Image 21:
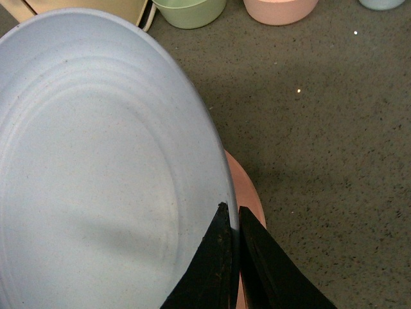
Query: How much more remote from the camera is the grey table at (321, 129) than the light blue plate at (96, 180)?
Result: Approximately 12.2 cm.
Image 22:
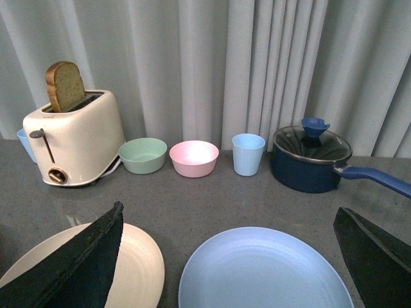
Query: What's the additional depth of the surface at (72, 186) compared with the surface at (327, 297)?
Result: 19.6 cm, approximately.
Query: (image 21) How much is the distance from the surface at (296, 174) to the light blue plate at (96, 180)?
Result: Best guess: 18.6 cm.
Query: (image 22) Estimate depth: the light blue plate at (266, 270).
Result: Maybe 38.1 cm.
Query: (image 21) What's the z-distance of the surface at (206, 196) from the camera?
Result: 11.5 cm or so.
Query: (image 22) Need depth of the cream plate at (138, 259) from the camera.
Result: 38.7 cm.
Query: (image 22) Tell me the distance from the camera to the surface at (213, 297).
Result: The depth is 34.5 cm.
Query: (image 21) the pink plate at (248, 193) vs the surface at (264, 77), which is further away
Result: the surface at (264, 77)
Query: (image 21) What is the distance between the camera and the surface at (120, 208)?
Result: The camera is 13.7 cm from the surface at (120, 208).
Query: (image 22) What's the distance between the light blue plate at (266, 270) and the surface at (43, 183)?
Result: Roughly 50.4 cm in a straight line.
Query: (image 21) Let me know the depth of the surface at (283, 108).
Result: Depth: 28.6 cm.
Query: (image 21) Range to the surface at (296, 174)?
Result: Around 25.3 cm.
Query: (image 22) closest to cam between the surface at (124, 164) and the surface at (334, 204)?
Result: Going with the surface at (334, 204).
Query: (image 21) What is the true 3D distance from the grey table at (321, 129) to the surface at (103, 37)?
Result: My estimate is 22.3 cm.
